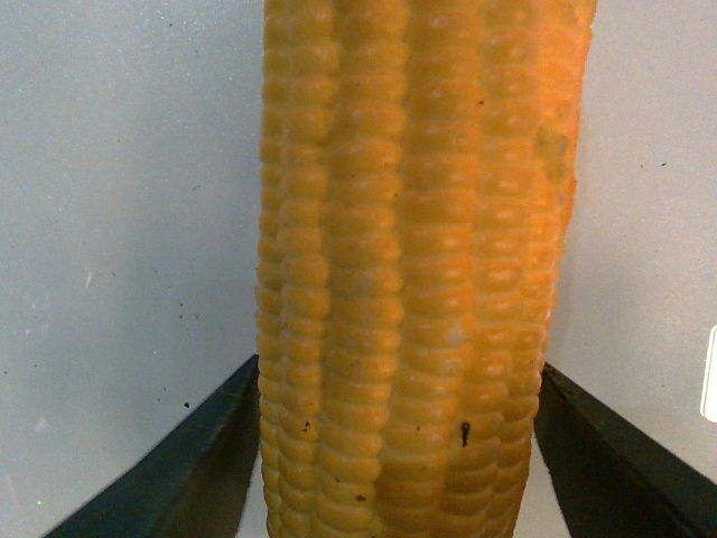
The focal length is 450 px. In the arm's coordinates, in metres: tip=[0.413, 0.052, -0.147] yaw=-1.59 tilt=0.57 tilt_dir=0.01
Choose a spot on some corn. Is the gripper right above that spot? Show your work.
Corn: pixel (416, 270)
Where the gripper would land: (393, 374)
Offset right in the picture: about -0.001 m
Offset up in the picture: about 0.021 m
Picture right, in the arm's axes = (cos(yaw), sin(yaw)) = (cos(-1.59), sin(-1.59)) = (-0.019, -1.000)
Picture up, in the arm's axes = (-sin(yaw), cos(yaw)) = (1.000, -0.019)
Move = offset right * picture right + offset up * picture up = -0.001 * (-0.019, -1.000) + 0.021 * (1.000, -0.019) = (0.021, 0.001) m
Goal = tip + move = (0.413, 0.052) + (0.021, 0.001) = (0.434, 0.053) m
Length of the move = sqrt(0.021^2 + 0.001^2) = 0.021 m
Lined up (within 0.02 m)? 0.021 >= 0.02, so no
